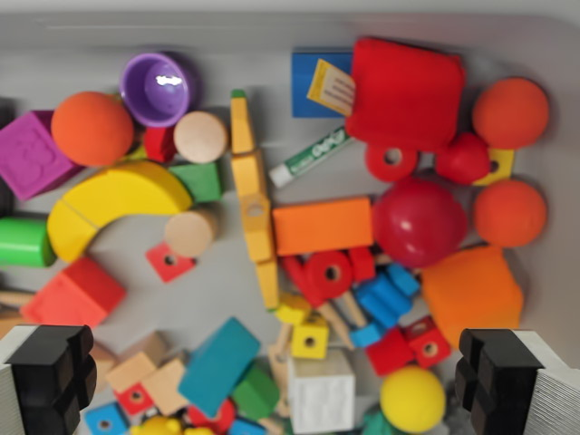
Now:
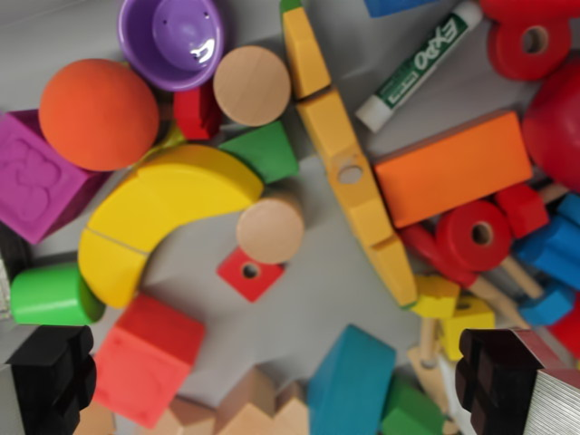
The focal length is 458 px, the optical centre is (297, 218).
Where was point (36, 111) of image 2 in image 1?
[52, 113]
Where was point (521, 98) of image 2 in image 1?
[377, 191]
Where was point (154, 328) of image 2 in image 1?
[88, 281]
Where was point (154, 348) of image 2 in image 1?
[84, 294]
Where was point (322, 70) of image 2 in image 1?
[247, 140]
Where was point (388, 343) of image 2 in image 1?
[256, 337]
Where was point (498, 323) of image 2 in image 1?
[331, 338]
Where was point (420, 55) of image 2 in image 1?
[317, 147]
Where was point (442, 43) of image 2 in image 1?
[332, 143]
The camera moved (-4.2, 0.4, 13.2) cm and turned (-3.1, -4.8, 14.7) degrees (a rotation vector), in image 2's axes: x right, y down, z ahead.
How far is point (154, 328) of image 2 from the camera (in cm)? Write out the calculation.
Match in image 1: (88, 281)
Lens distortion: small
Without the rotation = (88, 281) rotated by (3.1, 4.8, -14.7) degrees = (152, 299)
Parallax in y = 299 - 328 = -29 px
Pixels from centre = 299 - 218 = 81 px
Depth = (focal length * move down - pixels from centre * move ahead) / parallax = (458 * 0.4 - 81 * 13.2) / (-29) = (183.2 - 1069.2) / (-29) = -886 / (-29) = 30.6 cm
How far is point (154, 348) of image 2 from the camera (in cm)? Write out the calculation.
Match in image 1: (84, 294)
Lens distortion: small
Without the rotation = (84, 294) rotated by (3.1, 4.8, -14.7) degrees = (152, 311)
Parallax in y = 311 - 348 = -37 px
Pixels from centre = 311 - 218 = 93 px
Depth = (focal length * move down - pixels from centre * move ahead) / parallax = (458 * 0.4 - 93 * 13.2) / (-37) = (183.2 - 1227.6) / (-37) = -1044.4 / (-37) = 28.2 cm
